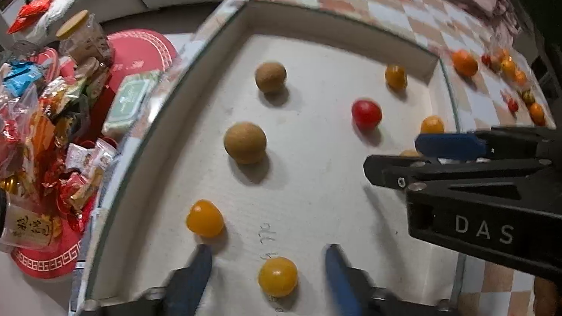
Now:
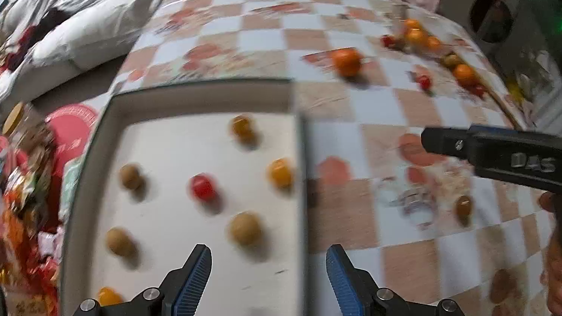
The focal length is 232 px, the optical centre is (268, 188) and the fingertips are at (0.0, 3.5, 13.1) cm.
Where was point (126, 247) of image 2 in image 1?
[260, 150]
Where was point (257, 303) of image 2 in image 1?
[404, 255]
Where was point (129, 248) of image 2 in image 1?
[263, 153]
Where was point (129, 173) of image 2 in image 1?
[274, 71]
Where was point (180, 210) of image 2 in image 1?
[333, 130]
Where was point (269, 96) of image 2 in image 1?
[412, 61]
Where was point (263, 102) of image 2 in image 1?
[405, 65]
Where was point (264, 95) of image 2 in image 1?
[409, 58]
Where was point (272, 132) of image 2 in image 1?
[415, 92]
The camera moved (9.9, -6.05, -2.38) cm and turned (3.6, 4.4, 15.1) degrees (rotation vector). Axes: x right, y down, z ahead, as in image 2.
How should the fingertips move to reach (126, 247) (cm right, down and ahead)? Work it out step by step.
Match in image 1: (260, 150)
Lens distortion: too large to triangulate
Depth by eye ≈ 16.3 cm
Right of the camera ≈ -11.9 cm
Down from the camera ≈ 4.9 cm
From the fingertips = (right, down, depth) - fingertips = (-11.9, 4.9, 16.3) - (0.0, 3.5, 13.1) = (-11.9, 1.4, 3.2) cm
Between the fingers? no
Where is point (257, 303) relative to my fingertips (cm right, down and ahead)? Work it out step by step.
Match in image 1: (404, 255)
Lens distortion: too large to triangulate
Depth by eye ≈ 16.2 cm
Right of the camera ≈ -0.8 cm
Down from the camera ≈ 8.8 cm
From the fingertips = (right, down, depth) - fingertips = (-0.8, 8.8, 16.2) - (0.0, 3.5, 13.1) = (-0.8, 5.3, 3.1) cm
Between the fingers? no
